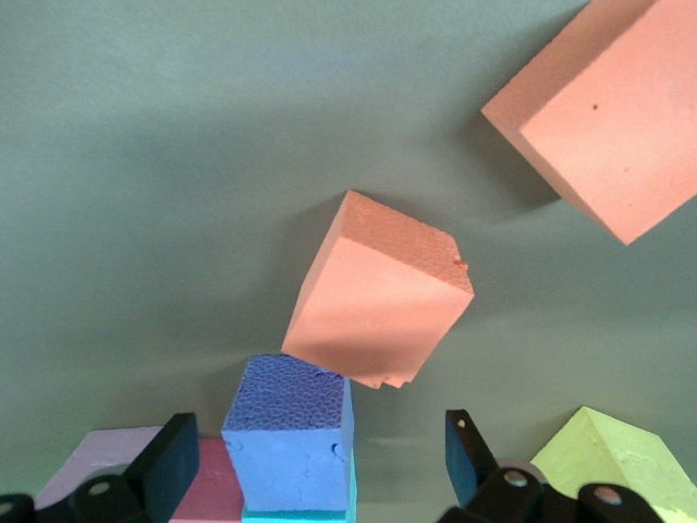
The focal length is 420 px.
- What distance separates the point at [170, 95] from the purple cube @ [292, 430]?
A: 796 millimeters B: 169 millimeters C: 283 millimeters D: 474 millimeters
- B
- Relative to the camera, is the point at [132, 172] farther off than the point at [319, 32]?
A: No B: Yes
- B
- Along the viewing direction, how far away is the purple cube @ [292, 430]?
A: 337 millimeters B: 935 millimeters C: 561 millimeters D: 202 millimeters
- D
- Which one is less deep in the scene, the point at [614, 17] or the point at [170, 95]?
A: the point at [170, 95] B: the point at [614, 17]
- B
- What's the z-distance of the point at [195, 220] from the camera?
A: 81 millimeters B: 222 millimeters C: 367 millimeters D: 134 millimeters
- B
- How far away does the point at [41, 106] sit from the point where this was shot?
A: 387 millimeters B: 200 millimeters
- B
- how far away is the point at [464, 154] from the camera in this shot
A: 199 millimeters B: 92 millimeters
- A
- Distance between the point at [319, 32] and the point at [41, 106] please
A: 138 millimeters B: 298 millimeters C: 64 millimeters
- A
